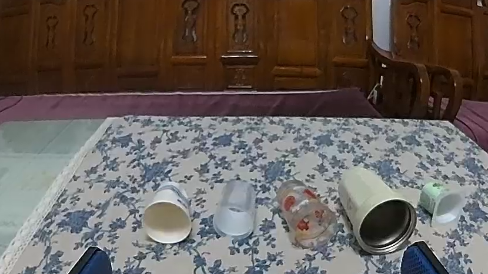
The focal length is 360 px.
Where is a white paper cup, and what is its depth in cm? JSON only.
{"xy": [168, 214], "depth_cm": 49.0}
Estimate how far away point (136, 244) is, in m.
0.492
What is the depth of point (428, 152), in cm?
78.8
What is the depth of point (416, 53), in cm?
156.5
